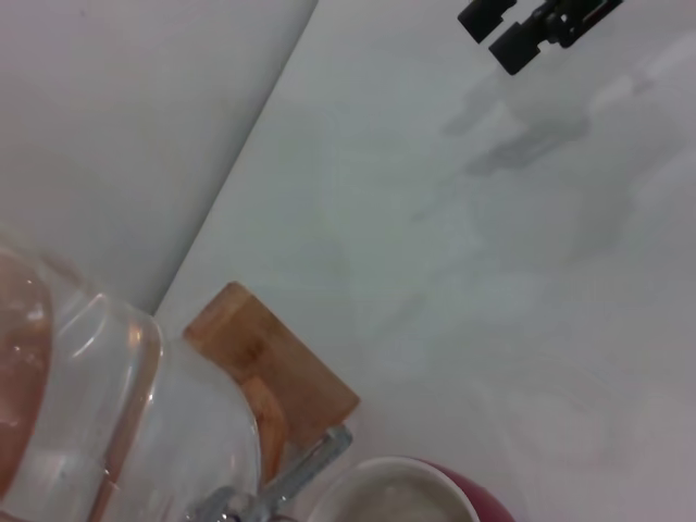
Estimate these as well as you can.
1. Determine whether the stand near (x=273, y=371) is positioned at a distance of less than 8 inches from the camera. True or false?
False.
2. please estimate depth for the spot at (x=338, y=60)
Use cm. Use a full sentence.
The estimated depth of the spot at (x=338, y=60) from the camera is 53.7 centimeters.
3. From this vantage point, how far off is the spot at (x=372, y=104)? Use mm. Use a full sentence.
In camera coordinates, the spot at (x=372, y=104) has a depth of 496 millimeters.
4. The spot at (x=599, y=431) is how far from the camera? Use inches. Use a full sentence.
The depth of the spot at (x=599, y=431) is 12.8 inches.
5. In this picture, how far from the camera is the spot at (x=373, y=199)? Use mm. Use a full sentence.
The spot at (x=373, y=199) lies at roughly 452 millimeters from the camera.
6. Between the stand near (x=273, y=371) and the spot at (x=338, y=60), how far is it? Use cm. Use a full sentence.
The distance from the spot at (x=338, y=60) to the stand near (x=273, y=371) is 31.6 centimeters.
